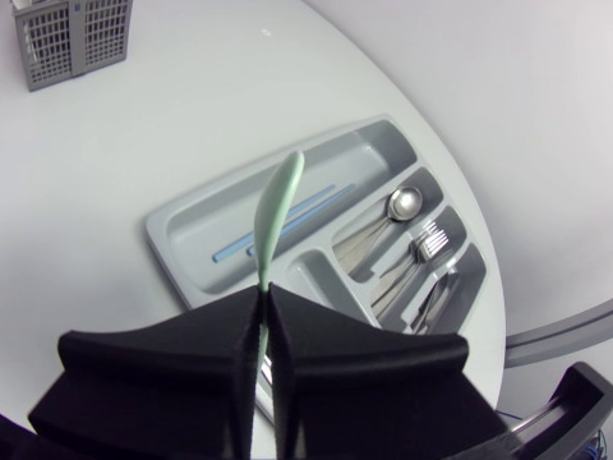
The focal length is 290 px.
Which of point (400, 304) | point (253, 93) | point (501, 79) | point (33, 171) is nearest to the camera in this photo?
point (33, 171)

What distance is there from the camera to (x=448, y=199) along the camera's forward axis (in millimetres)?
383

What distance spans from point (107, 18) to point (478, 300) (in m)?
0.577

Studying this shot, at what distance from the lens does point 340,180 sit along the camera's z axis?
368 mm

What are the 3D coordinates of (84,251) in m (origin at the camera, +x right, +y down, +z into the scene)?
(-0.185, 0.021, 0.193)

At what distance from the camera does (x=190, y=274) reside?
23.4 centimetres

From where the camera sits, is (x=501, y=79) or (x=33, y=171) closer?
(x=33, y=171)

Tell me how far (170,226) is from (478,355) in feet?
1.572

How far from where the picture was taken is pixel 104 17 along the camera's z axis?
195mm

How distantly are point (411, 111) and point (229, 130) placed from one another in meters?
0.447

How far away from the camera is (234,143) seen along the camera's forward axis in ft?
1.026

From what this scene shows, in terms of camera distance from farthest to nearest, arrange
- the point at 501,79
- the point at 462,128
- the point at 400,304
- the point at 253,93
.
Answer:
the point at 462,128 → the point at 501,79 → the point at 253,93 → the point at 400,304

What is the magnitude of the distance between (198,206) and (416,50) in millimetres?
605

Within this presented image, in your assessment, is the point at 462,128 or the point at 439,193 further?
the point at 462,128

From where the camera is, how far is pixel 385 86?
1.877 feet

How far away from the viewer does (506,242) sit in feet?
1.973

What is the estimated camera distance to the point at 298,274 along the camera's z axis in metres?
0.272

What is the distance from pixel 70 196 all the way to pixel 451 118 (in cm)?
70.1

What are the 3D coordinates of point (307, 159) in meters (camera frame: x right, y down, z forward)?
(0.002, -0.078, 0.315)

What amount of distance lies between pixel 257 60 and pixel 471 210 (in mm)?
499

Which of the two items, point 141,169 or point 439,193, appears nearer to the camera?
point 141,169

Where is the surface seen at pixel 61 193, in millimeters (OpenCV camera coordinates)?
(-223, -31, 196)

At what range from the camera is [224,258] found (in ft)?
0.834
